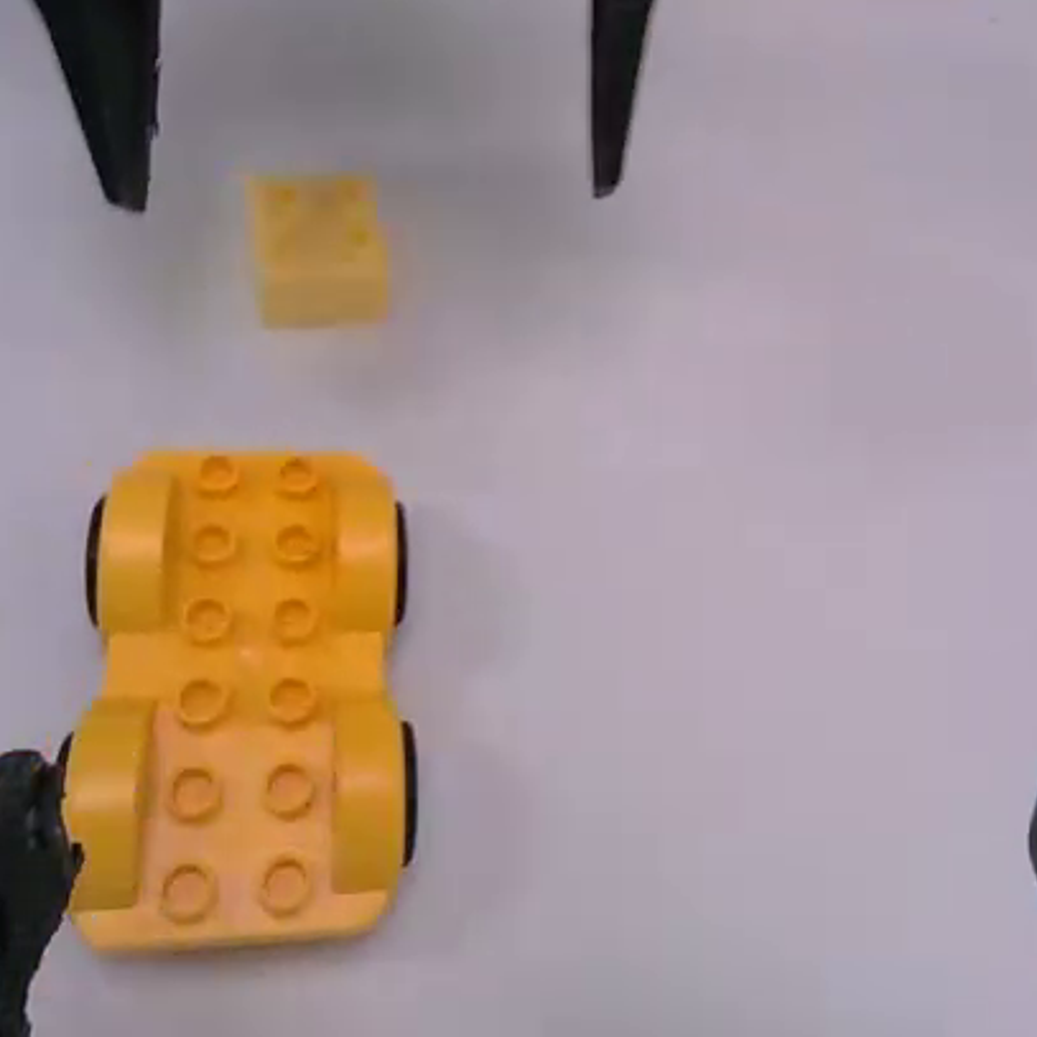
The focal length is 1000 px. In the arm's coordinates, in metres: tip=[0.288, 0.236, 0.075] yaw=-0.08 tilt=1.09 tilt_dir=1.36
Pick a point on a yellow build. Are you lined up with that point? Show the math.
Yellow build: at (243, 755)
Where the gripper would land if it went straight down: (408, 975)
Gap right in the image ~ -0.035 m
Gap up in the image ~ 0.030 m
Image right, in the arm's axes = (cos(yaw), sin(yaw)) = (cos(-0.08), sin(-0.08)) = (0.997, -0.080)
Image up, in the arm's axes = (-sin(yaw), cos(yaw)) = (0.080, 0.997)
Move = gap right * image right + gap up * image up = -0.035 * (0.997, -0.080) + 0.030 * (0.080, 0.997) = (-0.032, 0.033) m
Target = tip + move = (0.288, 0.236) + (-0.032, 0.033) = (0.256, 0.269) m
Length of the move = sqrt((-0.032)**2 + 0.033**2) = 0.046 m
Lined up (within 0.02 m)? 0.046 >= 0.02, so no
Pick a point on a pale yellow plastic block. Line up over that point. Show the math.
Pale yellow plastic block: at (317, 233)
Where the gripper would land if it went straight down: (408, 975)
Gap right in the image ~ -0.039 m
Gap up in the image ~ 0.166 m
Image right, in the arm's axes = (cos(yaw), sin(yaw)) = (cos(-0.08), sin(-0.08)) = (0.997, -0.080)
Image up, in the arm's axes = (-sin(yaw), cos(yaw)) = (0.080, 0.997)
Move = gap right * image right + gap up * image up = -0.039 * (0.997, -0.080) + 0.166 * (0.080, 0.997) = (-0.026, 0.169) m
Target = tip + move = (0.288, 0.236) + (-0.026, 0.169) = (0.262, 0.405) m
Length of the move = sqrt((-0.026)**2 + 0.169**2) = 0.171 m
Lined up to begin with (within 0.02 m)? 0.171 >= 0.02, so no
